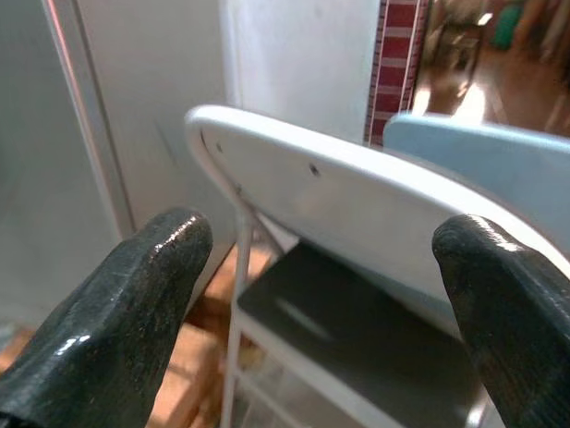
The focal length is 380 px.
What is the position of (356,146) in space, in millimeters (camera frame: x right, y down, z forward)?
(50, -48, 261)

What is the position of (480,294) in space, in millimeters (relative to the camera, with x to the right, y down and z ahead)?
(43, 18, 82)

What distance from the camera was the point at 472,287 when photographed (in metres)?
0.09

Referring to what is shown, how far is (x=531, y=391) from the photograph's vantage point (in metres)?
0.07

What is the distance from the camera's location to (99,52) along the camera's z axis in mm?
459

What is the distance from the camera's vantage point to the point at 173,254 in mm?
81

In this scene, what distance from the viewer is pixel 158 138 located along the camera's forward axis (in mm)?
600

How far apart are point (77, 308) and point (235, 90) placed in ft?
2.77

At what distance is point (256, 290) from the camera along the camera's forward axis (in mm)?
619

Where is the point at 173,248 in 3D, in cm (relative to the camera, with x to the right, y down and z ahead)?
(-2.5, 0.8, 8.2)

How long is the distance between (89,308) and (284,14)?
0.78m

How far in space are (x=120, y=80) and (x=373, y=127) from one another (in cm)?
48.3

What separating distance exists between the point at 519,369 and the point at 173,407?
2.444ft

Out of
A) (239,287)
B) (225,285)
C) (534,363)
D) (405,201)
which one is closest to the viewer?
(534,363)

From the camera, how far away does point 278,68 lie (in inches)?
31.23

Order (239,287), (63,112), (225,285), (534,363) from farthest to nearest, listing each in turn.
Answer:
(225,285) → (239,287) → (63,112) → (534,363)

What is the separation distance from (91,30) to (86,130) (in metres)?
0.12

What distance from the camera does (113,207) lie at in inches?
20.76

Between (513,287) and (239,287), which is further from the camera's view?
(239,287)

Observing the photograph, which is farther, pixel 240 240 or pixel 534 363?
pixel 240 240

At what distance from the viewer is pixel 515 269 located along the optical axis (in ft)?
0.23

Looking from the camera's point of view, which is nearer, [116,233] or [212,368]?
[116,233]

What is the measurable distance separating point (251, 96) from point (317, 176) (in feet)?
2.01
